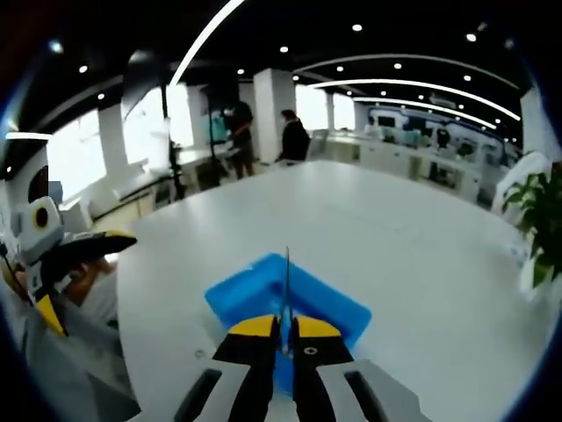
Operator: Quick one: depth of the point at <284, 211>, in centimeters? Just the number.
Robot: 52.1
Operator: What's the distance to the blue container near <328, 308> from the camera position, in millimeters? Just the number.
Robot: 221
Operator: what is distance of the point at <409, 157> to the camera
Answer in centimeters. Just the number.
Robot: 190.1
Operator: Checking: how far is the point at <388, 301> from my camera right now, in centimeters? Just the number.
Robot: 23.5
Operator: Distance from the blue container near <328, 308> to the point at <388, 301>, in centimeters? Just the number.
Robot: 10.4
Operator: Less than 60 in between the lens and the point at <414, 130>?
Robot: No
